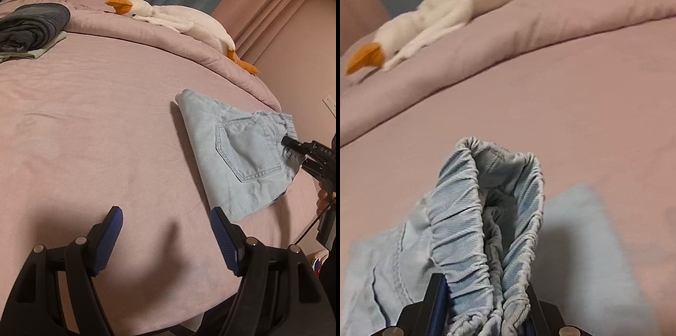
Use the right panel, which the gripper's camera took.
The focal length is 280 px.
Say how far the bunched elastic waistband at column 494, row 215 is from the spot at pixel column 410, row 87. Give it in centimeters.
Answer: About 46.1 centimeters.
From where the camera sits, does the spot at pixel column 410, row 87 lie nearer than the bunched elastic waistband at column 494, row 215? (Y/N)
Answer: N.
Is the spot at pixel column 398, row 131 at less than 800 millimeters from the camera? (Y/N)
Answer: Y.
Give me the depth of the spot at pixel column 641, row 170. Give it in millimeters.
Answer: About 227 millimeters.
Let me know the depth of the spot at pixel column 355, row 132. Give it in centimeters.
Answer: About 55.0 centimeters.
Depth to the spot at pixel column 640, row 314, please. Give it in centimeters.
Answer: About 13.7 centimeters.
